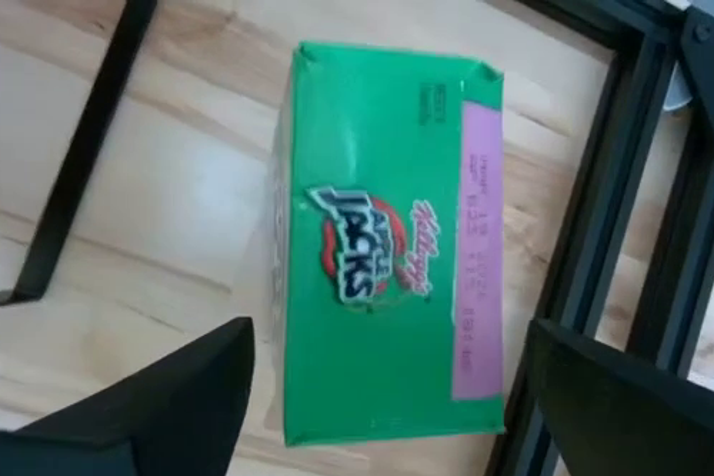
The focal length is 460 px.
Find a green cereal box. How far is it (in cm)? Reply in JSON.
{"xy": [390, 137], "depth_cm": 8.0}
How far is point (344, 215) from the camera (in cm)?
7.9
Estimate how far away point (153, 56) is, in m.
0.191
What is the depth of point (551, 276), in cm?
22.1
